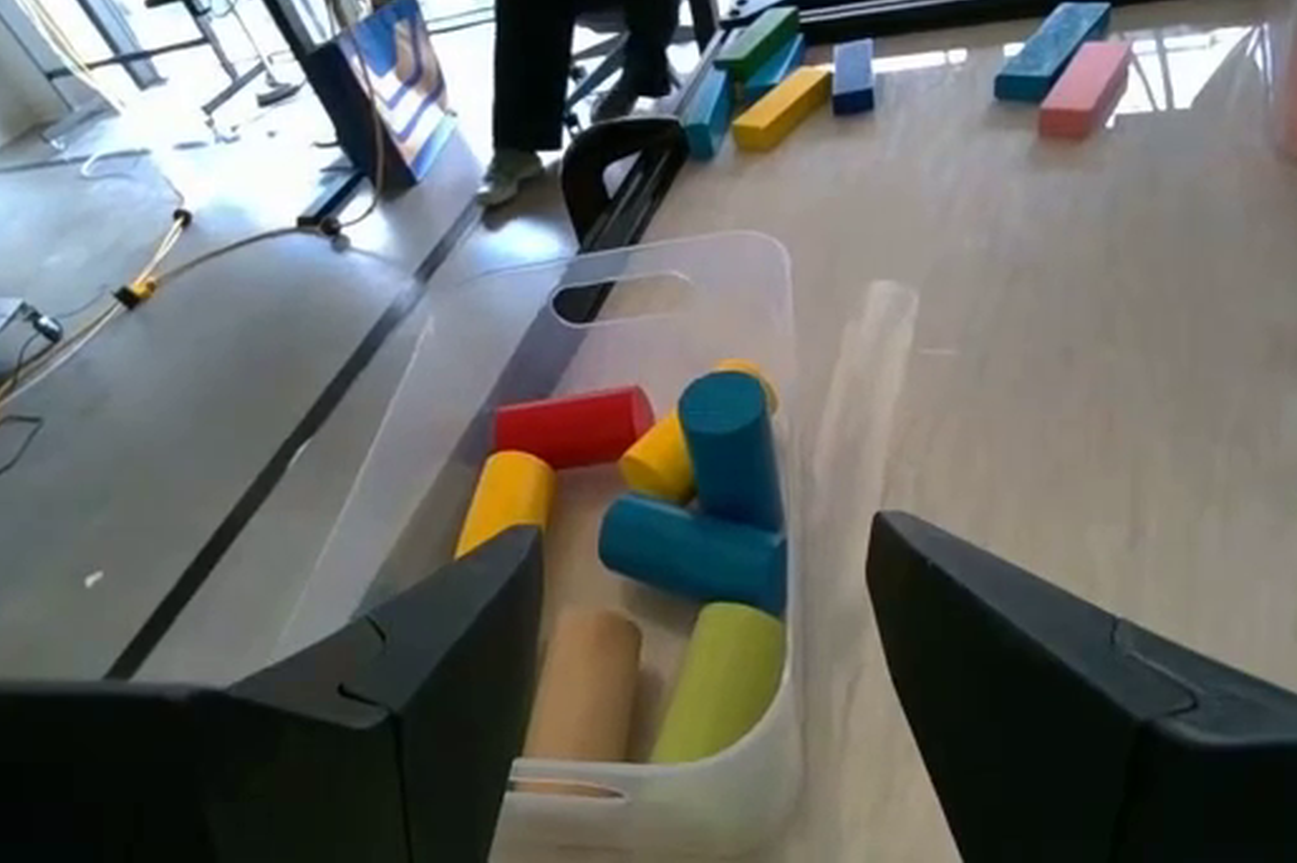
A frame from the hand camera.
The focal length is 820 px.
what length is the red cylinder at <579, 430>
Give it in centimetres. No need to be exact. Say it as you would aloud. Seven centimetres
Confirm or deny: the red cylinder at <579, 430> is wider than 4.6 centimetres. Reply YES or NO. NO
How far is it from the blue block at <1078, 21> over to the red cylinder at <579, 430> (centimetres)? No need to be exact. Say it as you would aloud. Thirty-nine centimetres
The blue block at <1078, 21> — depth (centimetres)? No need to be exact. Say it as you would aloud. Forty-seven centimetres
